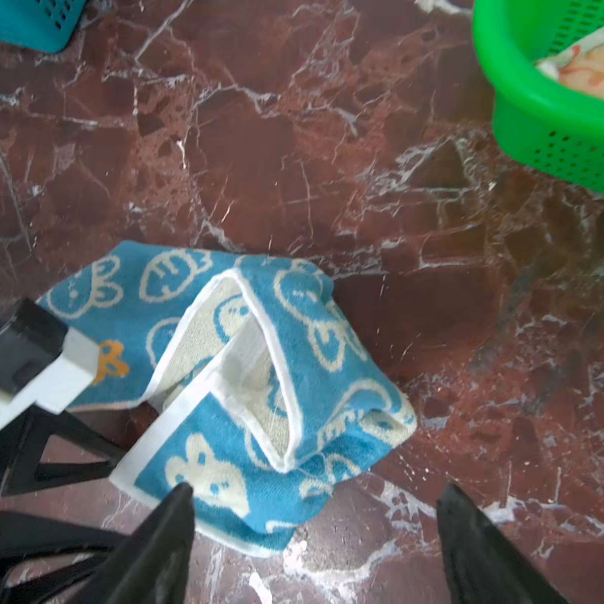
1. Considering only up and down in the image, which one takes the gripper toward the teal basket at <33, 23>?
up
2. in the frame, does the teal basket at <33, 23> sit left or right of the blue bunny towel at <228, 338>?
left
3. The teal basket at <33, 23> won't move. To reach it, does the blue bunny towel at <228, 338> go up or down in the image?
up
